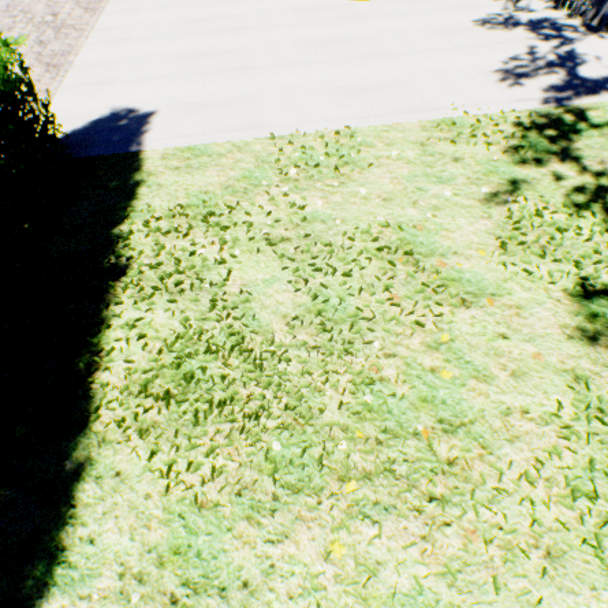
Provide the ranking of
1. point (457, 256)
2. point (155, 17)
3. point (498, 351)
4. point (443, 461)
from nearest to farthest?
1. point (443, 461)
2. point (498, 351)
3. point (457, 256)
4. point (155, 17)

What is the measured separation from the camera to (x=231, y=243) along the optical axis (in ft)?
16.8

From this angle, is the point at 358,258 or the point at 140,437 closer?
the point at 140,437

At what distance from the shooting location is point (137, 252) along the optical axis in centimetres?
505

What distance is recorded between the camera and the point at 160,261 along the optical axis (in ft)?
16.2

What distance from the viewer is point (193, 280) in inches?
186

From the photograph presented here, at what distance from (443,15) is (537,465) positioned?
1072 centimetres

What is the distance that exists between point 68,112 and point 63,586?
7.50m

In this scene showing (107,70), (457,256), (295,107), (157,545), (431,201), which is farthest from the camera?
(107,70)

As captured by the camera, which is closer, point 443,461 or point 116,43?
point 443,461

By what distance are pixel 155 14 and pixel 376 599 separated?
13.5 meters

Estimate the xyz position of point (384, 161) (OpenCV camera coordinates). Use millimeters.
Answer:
(1128, -2027, 6190)

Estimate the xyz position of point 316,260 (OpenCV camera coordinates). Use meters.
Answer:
(0.13, -0.50, 4.89)

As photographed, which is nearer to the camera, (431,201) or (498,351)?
(498,351)

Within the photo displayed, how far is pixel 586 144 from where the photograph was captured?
635 centimetres

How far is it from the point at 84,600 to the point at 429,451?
8.51 feet

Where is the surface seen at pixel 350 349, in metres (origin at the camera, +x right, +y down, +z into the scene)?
(0.42, 0.41, 4.09)

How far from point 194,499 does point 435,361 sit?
231cm

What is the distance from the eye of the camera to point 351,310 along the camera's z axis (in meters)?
4.40

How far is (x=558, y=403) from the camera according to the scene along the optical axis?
3.70 m

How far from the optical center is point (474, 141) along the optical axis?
649 cm

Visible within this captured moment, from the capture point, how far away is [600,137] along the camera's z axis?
6462 millimetres

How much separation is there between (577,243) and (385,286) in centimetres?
229
